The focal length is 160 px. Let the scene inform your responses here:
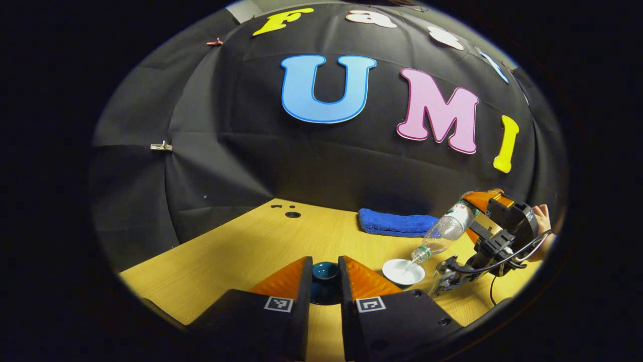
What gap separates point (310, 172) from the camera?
0.56m

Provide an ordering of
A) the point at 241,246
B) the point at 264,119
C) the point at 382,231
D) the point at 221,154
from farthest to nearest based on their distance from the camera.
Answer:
the point at 221,154 > the point at 264,119 > the point at 382,231 > the point at 241,246

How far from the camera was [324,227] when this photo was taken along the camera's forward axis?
0.45 metres

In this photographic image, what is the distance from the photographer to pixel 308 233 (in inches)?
15.81

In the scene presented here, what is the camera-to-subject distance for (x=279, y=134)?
1.660 feet

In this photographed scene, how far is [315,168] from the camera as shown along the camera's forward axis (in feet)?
1.79

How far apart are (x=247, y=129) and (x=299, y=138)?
0.671ft

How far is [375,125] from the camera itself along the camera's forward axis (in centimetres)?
44.1

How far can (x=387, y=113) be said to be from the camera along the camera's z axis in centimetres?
41.9

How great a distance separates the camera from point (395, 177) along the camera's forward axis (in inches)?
19.30

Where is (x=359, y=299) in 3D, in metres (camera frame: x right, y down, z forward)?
(0.021, 0.075, 0.065)

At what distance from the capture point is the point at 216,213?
1.865 ft

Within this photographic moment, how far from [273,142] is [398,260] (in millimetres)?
534

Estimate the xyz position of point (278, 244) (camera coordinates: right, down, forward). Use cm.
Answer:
(-9.6, 15.6, 32.1)

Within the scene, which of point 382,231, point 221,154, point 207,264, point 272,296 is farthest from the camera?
point 221,154

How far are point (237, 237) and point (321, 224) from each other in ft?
0.82

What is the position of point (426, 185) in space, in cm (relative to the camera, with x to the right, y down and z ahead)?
(36.8, 0.9, 47.0)

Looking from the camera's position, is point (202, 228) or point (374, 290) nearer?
point (374, 290)

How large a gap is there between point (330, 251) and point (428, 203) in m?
0.43

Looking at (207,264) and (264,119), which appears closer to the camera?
(207,264)

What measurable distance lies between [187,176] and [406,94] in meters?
0.89

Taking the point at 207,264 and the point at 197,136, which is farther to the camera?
the point at 197,136

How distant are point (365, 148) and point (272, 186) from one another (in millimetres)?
399
